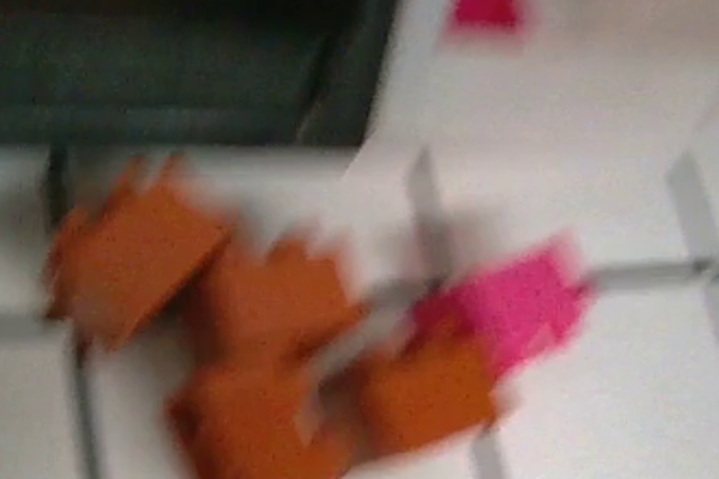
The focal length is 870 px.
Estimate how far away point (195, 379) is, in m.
0.170
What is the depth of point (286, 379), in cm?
17.2
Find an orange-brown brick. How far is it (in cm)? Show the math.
Position in the image: (123, 260)
Endpoints: (85, 209), (171, 302)
Size in pixels = √((171 − 85)² + (302 − 209)²) = 127 px
Actual size ≈ 2.5 cm
Distance = focal length × actual size ÷ size in pixels = 870 × 2.5 ÷ 127 = 17.1 cm
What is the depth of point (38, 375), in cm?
18.6
